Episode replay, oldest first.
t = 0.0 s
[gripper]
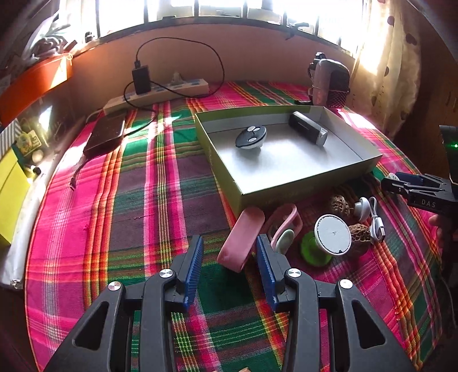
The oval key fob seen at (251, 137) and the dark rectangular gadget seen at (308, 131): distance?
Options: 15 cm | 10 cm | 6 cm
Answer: 10 cm
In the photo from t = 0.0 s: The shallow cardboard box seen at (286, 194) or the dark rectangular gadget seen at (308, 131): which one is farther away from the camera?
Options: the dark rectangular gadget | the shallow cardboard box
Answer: the dark rectangular gadget
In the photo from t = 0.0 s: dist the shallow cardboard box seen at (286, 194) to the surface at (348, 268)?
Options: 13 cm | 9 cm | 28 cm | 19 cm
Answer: 9 cm
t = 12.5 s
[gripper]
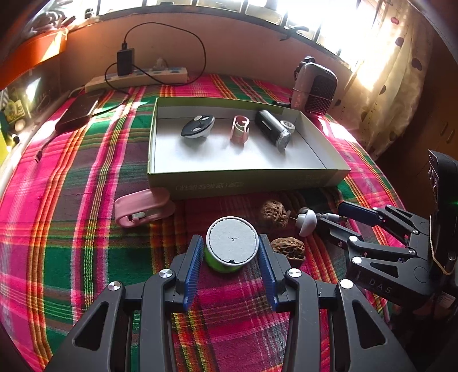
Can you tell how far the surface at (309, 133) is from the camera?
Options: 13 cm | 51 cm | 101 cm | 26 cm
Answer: 26 cm
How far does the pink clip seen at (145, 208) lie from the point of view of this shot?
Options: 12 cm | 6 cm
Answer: 12 cm
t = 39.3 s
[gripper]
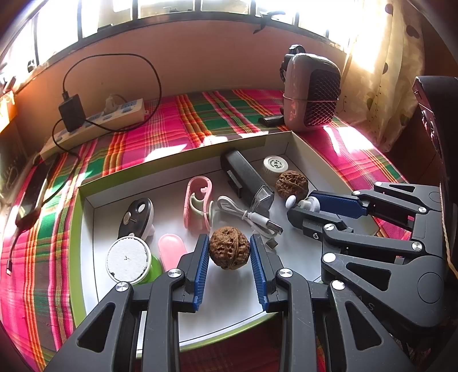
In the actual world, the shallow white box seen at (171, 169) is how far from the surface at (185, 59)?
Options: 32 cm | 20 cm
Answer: 32 cm
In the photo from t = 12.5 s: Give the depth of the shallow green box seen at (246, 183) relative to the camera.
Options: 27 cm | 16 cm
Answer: 16 cm
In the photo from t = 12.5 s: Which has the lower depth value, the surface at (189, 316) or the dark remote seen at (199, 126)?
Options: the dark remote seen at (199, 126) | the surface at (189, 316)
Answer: the surface at (189, 316)
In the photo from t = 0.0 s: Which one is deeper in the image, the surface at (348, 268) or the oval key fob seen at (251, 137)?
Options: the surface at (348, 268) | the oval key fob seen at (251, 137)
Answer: the oval key fob seen at (251, 137)
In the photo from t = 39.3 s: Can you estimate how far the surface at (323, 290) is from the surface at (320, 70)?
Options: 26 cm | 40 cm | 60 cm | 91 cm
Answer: 26 cm
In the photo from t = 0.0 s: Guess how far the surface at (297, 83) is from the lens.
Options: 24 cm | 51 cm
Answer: 51 cm
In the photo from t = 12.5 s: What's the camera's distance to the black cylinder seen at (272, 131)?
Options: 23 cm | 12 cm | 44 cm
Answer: 23 cm
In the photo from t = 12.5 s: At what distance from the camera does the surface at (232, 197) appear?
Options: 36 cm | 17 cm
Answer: 17 cm
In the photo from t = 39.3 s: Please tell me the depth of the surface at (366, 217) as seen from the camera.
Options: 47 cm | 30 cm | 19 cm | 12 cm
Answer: 12 cm
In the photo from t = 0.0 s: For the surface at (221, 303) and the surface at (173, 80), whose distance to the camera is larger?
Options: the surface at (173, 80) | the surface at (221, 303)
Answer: the surface at (173, 80)
